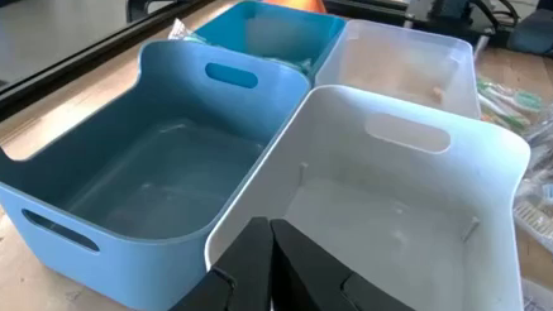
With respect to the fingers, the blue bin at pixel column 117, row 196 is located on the left.
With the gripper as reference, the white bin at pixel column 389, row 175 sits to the right.
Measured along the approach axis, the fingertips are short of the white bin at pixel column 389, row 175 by 0.191 m.
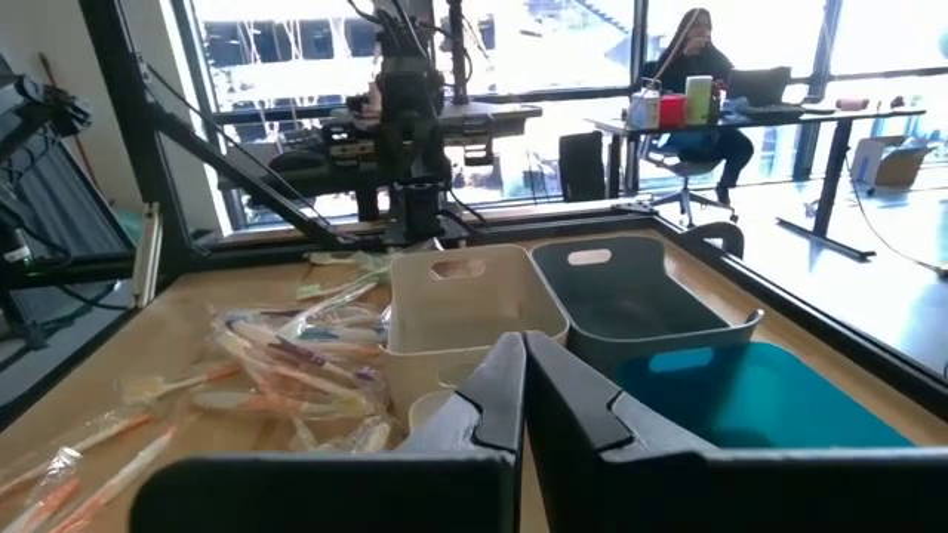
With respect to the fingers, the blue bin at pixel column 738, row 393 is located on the right.
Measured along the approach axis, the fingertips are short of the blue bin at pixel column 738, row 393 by 0.192 m.
